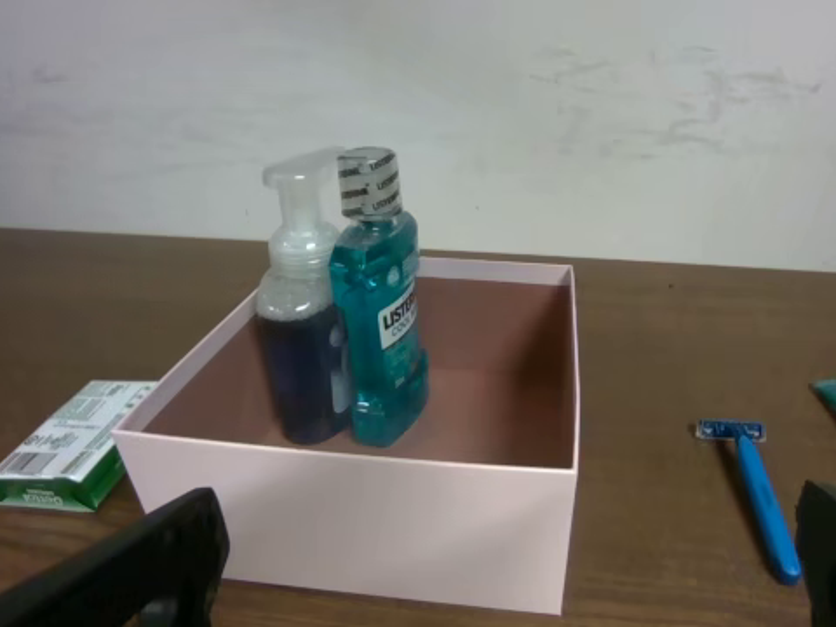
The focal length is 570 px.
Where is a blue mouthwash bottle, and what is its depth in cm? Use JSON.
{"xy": [375, 246], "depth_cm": 29.9}
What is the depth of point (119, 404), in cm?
34.8
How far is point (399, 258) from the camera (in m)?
0.312
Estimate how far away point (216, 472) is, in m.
0.232
